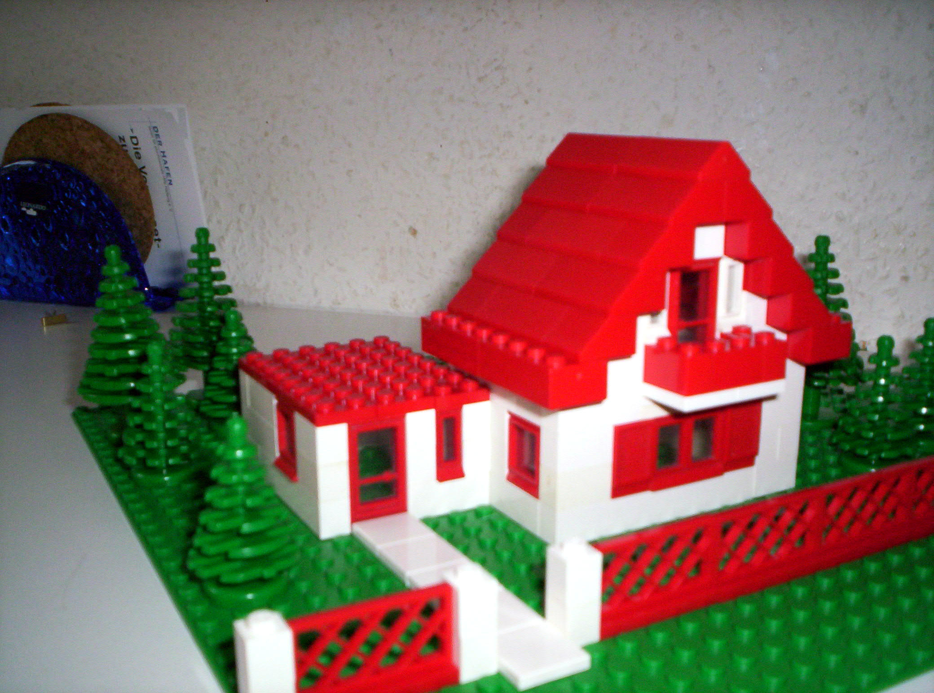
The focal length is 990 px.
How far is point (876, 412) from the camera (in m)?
0.274
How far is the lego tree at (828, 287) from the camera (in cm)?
32.2
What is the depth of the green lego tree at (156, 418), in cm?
28.3
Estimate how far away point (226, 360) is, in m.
0.314
